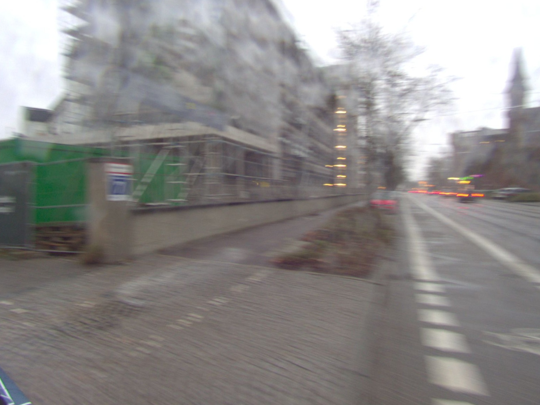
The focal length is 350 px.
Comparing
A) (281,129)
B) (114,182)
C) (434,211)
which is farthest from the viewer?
(281,129)

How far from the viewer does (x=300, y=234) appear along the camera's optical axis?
1108 centimetres

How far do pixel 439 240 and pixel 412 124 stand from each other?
62.4ft

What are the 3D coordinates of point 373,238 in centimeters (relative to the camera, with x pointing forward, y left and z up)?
(988, -293, -98)

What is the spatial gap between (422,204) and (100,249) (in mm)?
38268

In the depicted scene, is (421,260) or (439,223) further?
(439,223)

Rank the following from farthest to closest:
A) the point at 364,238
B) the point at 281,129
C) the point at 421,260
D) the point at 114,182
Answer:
the point at 281,129
the point at 364,238
the point at 421,260
the point at 114,182

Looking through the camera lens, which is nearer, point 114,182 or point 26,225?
point 114,182

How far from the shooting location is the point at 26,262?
6725 mm

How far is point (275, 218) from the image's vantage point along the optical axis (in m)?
15.3

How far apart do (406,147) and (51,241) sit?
116ft

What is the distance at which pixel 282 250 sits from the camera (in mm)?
8246

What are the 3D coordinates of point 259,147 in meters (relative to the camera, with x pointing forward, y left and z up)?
(29.96, 0.89, 4.63)

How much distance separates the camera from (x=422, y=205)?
118ft

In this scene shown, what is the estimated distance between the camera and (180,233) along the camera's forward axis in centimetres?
875

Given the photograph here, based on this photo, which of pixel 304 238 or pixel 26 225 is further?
pixel 304 238

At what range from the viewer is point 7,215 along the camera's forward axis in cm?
772

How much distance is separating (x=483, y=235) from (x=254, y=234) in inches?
272

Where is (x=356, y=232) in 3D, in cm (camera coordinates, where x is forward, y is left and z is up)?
(989, -247, -84)

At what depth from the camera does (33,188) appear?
750 centimetres

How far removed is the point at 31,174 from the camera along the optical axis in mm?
7376

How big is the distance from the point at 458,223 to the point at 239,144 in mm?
17342

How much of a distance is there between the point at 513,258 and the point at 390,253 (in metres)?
2.47
